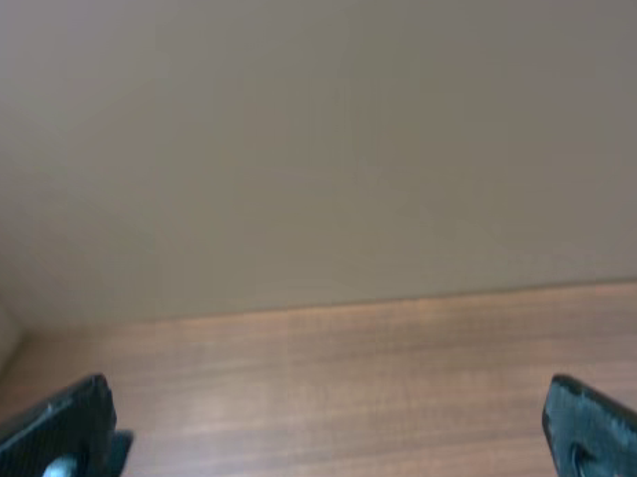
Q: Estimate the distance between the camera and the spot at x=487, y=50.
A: Approximately 438 mm.
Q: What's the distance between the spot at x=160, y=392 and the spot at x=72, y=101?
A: Approximately 398 mm.
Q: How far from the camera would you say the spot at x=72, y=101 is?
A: Approximately 490 mm.
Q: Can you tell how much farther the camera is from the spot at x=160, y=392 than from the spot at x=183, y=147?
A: Approximately 111 mm.
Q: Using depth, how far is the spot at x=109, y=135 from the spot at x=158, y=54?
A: Approximately 123 mm.
